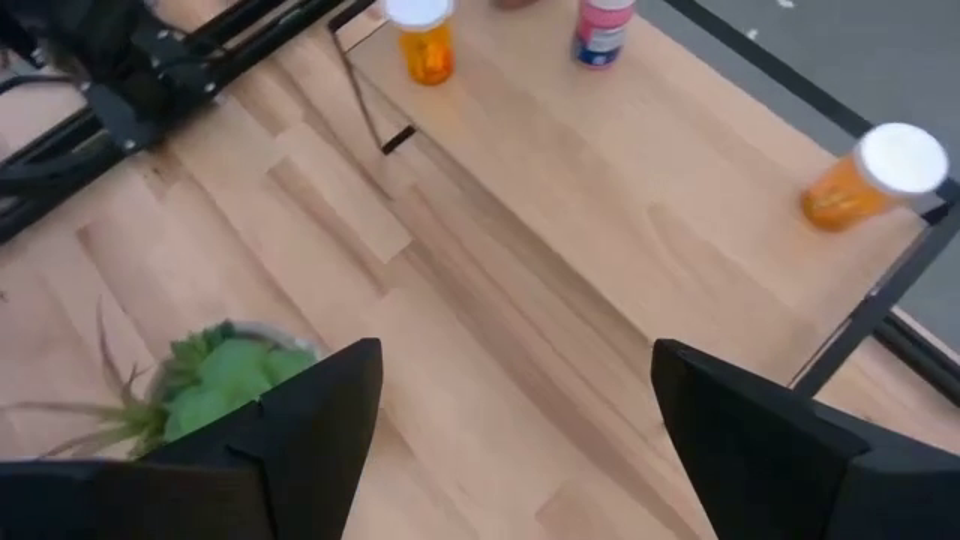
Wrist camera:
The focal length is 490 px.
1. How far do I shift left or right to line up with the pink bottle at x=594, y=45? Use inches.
3.0 right
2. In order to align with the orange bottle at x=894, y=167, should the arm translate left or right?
right
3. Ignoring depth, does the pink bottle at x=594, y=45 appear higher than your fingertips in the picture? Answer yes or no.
yes
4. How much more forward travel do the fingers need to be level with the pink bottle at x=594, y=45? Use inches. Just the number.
11.8
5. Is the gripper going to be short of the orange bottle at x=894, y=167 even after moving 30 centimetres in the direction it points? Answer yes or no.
no
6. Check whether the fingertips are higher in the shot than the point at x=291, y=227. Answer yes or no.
no
